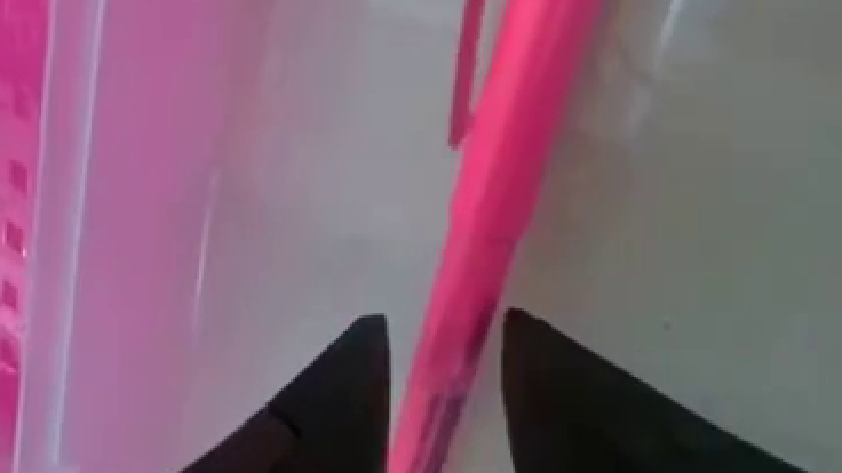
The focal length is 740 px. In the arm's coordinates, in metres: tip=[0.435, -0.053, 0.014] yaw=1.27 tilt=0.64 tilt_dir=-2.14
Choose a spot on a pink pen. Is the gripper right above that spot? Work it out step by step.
Pink pen: at (518, 145)
Spot straight below the gripper: (456, 333)
Gap right in the image ≈ 0.009 m
Gap up in the image ≈ 0.030 m
Image right, in the arm's axes = (cos(yaw), sin(yaw)) = (cos(1.27), sin(1.27)) = (0.296, 0.955)
Image up, in the arm's axes = (-sin(yaw), cos(yaw)) = (-0.955, 0.296)
Move = gap right · image right + gap up · image up = 0.009 · (0.296, 0.955) + 0.030 · (-0.955, 0.296) = (-0.026, 0.017) m
New position = tip + move = (0.435, -0.053) + (-0.026, 0.017) = (0.409, -0.036) m
Distance to move = √((-0.026)² + 0.017²) = 0.031 m
Lined up (within 0.02 m)? 0.031 ≥ 0.02, so no
